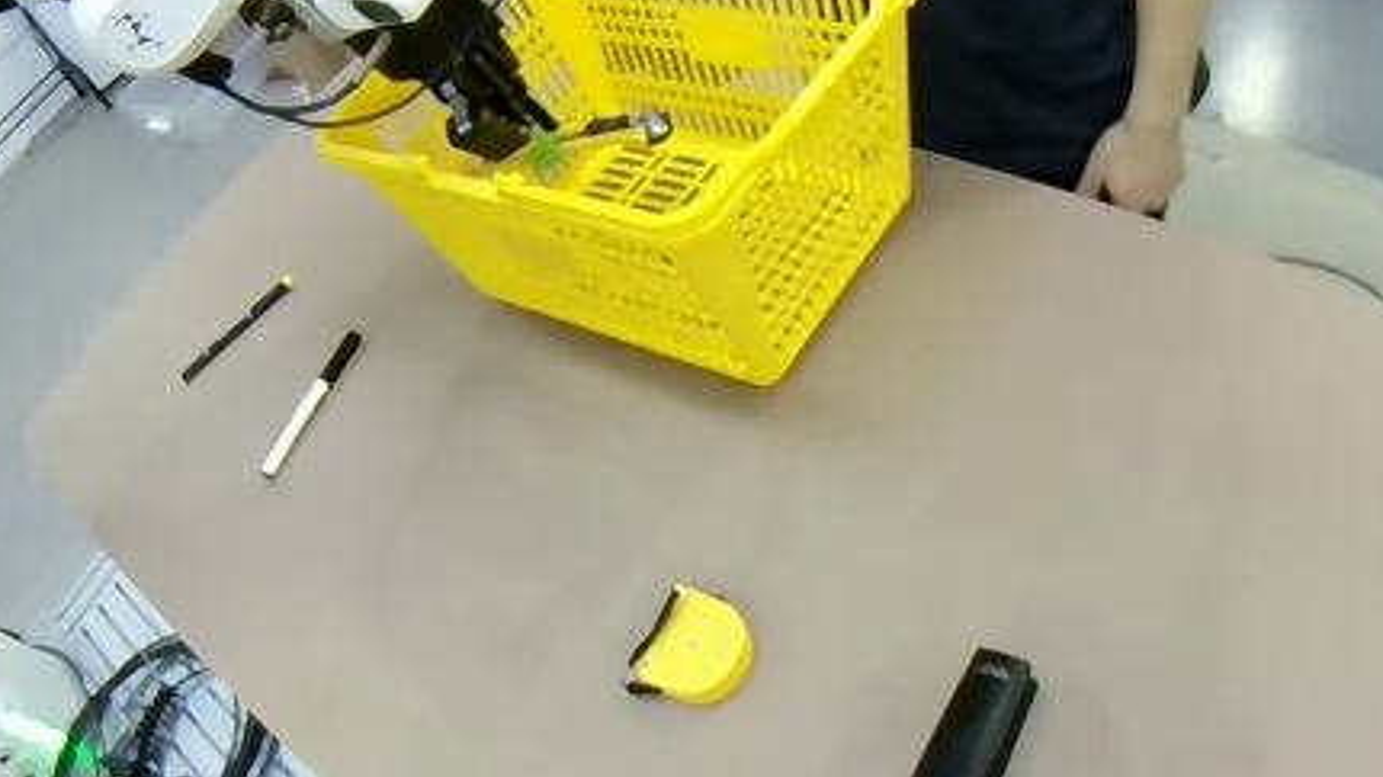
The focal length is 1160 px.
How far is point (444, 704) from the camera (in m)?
0.682
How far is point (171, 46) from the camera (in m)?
0.516
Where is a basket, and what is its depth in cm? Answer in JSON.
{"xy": [710, 248], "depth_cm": 59.1}
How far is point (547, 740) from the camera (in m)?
0.650
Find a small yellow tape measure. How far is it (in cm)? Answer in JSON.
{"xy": [694, 653], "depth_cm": 62.3}
